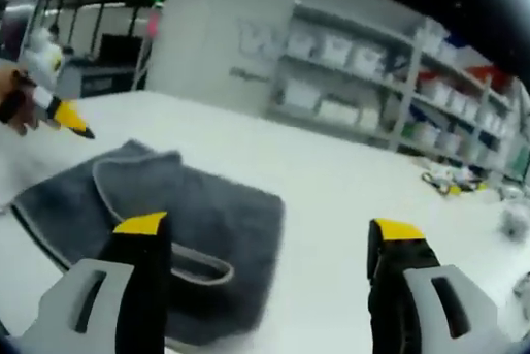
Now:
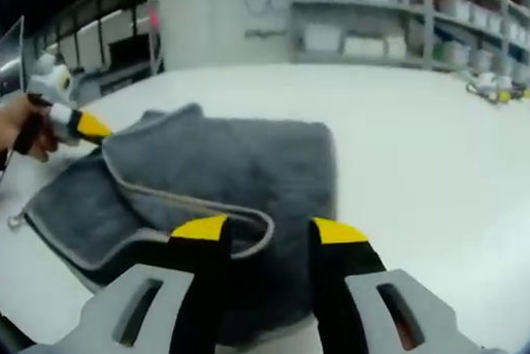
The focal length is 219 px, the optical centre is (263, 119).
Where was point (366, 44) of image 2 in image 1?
[341, 110]
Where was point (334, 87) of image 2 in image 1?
[296, 156]
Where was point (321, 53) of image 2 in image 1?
[296, 108]
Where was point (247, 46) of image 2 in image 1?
[229, 84]
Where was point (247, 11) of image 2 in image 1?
[239, 50]
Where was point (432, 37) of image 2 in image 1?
[406, 116]
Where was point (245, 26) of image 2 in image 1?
[233, 63]
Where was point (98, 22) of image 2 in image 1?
[101, 6]
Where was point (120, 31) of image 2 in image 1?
[117, 25]
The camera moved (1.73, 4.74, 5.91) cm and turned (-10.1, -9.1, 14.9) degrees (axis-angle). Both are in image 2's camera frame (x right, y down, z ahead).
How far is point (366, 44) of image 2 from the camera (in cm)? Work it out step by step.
Match in image 1: (341, 110)
Lens distortion: too large to triangulate
Estimated depth ≈ 218.8 cm
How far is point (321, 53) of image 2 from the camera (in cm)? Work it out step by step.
Match in image 1: (296, 108)
Lens distortion: small
With the camera's turn undone = (296, 108) rotated by (10.1, 9.1, -14.9) degrees = (324, 54)
Parallax in x = 324 - 321 = 3 px, too small to triangulate
Estimated depth ≈ 216.6 cm
